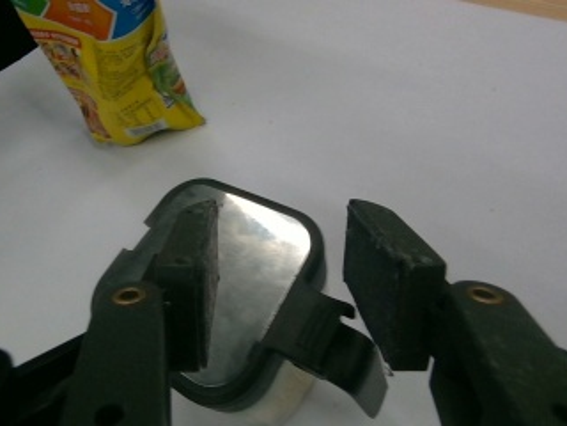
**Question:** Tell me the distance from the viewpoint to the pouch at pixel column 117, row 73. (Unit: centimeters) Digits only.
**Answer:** 24.4

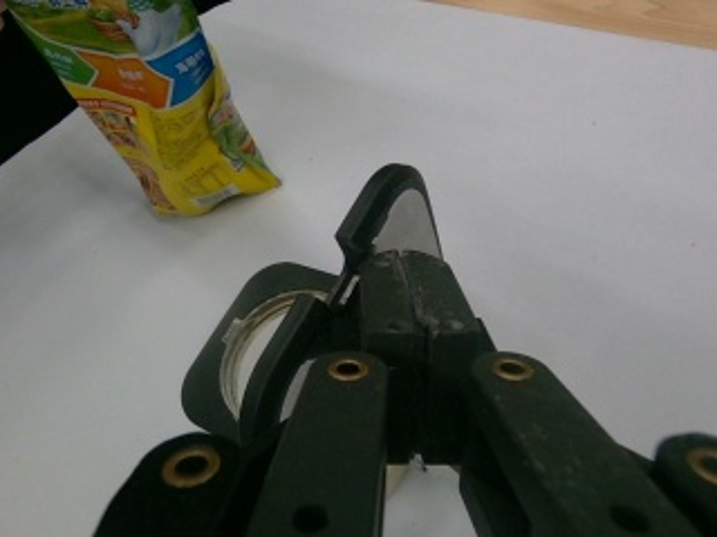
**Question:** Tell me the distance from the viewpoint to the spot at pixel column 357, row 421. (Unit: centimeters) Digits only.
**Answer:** 6.3

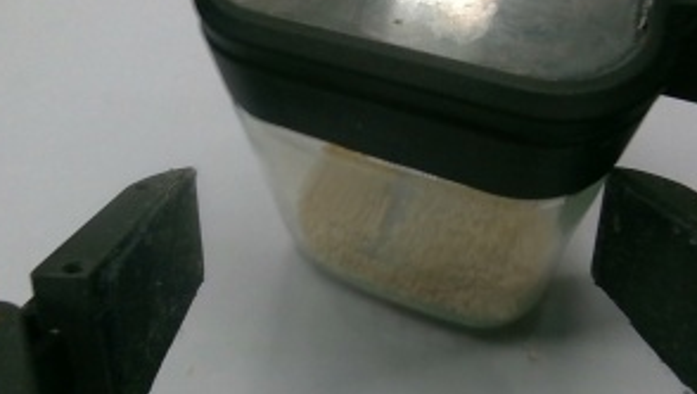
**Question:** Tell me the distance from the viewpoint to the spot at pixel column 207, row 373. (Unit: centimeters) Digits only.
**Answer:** 13.6

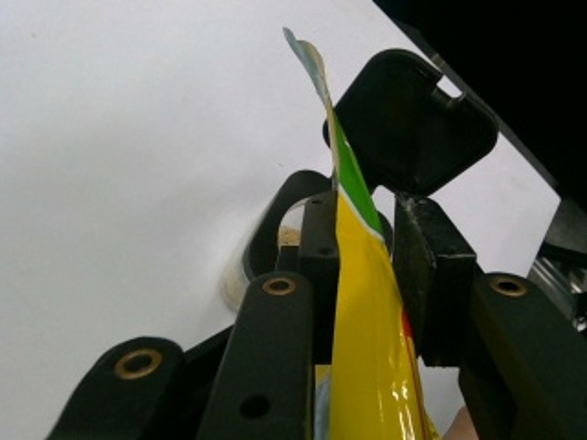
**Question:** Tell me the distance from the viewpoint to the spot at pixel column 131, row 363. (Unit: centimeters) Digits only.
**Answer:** 6.3

